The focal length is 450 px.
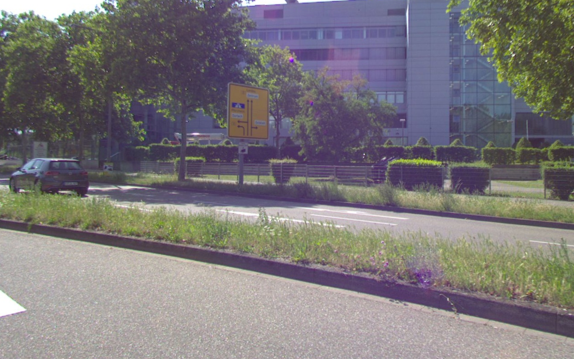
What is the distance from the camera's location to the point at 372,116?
118 ft

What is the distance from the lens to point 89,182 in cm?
1768

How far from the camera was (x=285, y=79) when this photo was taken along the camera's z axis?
171 ft

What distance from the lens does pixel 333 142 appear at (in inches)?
1498

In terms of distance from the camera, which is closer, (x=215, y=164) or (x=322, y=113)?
(x=322, y=113)

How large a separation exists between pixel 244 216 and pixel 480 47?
9.93 meters

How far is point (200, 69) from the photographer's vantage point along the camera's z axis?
84.5 ft

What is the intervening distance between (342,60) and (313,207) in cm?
6451

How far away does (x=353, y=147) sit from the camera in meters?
40.7

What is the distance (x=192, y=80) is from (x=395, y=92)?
2137 inches

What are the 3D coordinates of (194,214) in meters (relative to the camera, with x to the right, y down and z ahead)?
(-2.49, 0.91, 12.78)

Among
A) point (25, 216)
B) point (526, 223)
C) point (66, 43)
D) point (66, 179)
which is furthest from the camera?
point (66, 43)

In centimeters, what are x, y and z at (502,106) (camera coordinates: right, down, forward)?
(3447, -1135, 6921)

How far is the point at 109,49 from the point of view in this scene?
88.0 feet

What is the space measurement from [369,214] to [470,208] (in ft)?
9.70

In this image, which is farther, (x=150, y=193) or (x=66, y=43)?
(x=66, y=43)

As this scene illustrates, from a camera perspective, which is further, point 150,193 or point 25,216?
point 150,193

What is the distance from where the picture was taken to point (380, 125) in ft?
128

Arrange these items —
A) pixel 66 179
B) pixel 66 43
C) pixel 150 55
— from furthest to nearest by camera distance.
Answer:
pixel 66 43
pixel 150 55
pixel 66 179

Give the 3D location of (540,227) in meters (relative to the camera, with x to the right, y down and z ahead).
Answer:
(6.39, 1.19, 11.02)

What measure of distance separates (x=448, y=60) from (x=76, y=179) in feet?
204

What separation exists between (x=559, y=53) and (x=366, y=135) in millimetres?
21339

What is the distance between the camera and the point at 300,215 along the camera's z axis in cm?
1310
